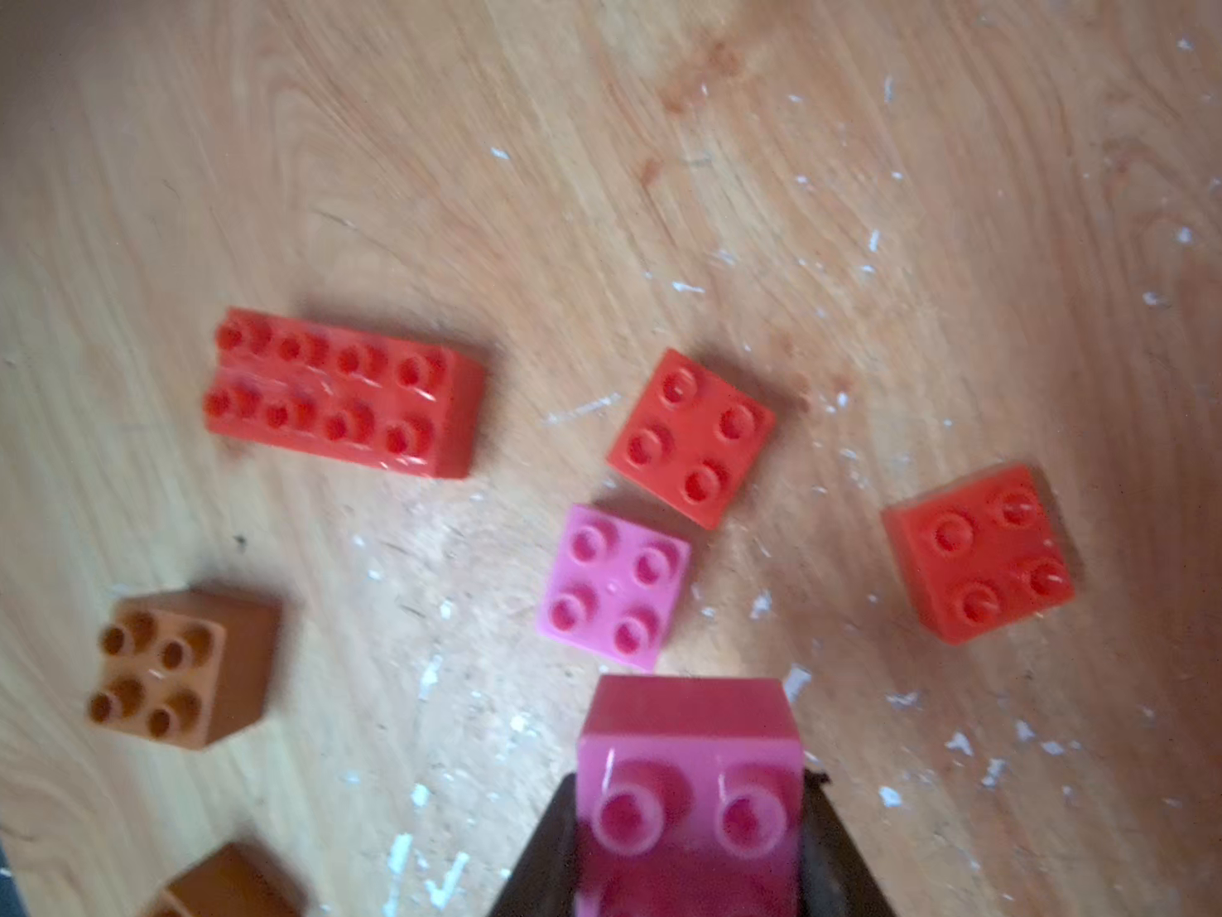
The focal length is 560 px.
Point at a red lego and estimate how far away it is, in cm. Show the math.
Location: (360, 398)
Edges: (216, 371), (476, 419)
Apparent size = √((476 − 216)² + (419 − 371)²) = 264 px
True size ≈ 6.7 cm
Depth = focal length × true size ÷ apparent size = 560 × 6.7 ÷ 264 = 14.2 cm
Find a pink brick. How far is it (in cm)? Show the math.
Location: (691, 754)
Edges: (579, 821), (798, 827)
Apparent size = √((798 − 579)² + (827 − 821)²) = 219 px
True size ≈ 3.0 cm
Depth = focal length × true size ÷ apparent size = 560 × 3.0 ÷ 219 = 7.7 cm
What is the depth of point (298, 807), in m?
0.16
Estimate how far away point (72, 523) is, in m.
0.17
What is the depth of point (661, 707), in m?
0.09
